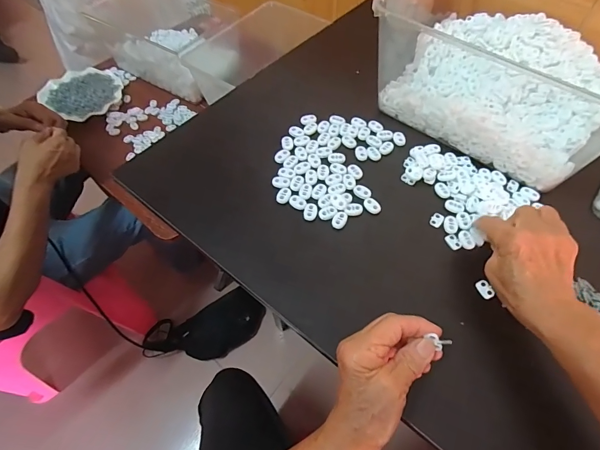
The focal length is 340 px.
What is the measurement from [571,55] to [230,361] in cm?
104.9

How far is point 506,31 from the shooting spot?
462 mm

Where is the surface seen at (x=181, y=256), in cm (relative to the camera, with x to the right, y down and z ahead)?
(-33.2, 9.1, 99.2)

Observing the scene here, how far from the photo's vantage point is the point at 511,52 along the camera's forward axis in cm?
45.6

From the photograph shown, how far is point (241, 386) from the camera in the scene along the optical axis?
603 millimetres

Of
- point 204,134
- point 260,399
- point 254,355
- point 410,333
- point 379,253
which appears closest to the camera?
point 410,333

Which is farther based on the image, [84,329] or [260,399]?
[84,329]

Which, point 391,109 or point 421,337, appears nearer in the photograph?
point 421,337

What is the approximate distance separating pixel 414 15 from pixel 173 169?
453 millimetres

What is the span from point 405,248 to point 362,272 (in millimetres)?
59

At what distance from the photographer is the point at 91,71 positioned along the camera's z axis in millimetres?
894

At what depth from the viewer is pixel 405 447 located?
0.80 metres

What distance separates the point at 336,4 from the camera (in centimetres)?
75.6

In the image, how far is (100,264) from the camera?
806 millimetres

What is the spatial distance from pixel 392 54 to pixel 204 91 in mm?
440

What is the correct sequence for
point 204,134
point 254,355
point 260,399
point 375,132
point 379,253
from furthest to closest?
point 254,355 > point 260,399 > point 204,134 > point 375,132 > point 379,253

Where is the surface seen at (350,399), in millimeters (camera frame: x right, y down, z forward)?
(39, 132, 260)

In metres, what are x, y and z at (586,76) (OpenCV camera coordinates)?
(0.370, -0.190, 0.427)

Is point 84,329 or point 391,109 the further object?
point 84,329

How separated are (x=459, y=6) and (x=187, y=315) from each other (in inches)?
41.88

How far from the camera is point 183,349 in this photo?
1031 mm

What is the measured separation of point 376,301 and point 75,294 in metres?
0.77

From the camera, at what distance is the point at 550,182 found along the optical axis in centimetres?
39.8
